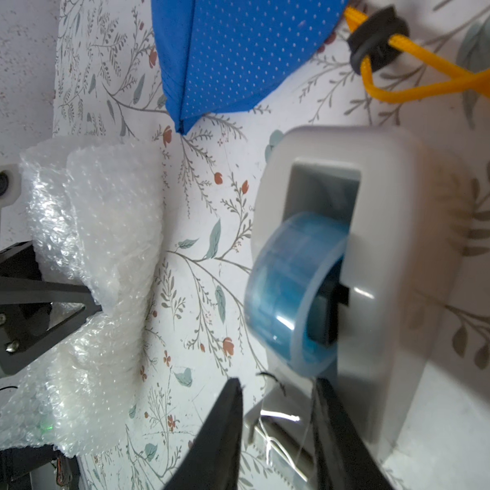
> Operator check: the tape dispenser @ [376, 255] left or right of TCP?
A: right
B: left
A
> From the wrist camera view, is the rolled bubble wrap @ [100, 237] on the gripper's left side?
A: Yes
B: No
A
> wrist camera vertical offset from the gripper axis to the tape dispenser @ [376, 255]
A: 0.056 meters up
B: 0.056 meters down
A
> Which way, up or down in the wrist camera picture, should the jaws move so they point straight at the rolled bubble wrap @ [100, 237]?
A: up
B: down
A
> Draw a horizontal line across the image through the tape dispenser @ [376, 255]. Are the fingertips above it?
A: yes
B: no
B
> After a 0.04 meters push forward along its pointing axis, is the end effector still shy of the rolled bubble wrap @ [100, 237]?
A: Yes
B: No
A
